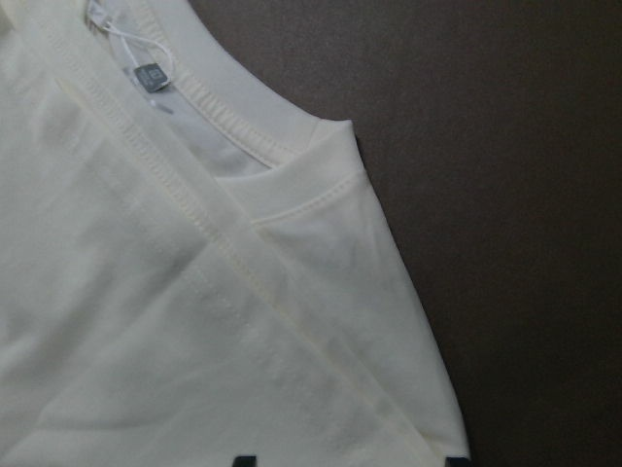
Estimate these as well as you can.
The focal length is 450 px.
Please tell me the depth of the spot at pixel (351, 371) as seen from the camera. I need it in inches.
6.7 in
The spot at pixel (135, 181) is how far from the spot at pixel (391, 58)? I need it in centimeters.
12.1 cm
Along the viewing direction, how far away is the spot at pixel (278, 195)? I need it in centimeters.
18.5 cm
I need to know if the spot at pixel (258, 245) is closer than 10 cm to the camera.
No
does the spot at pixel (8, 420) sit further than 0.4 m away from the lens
No
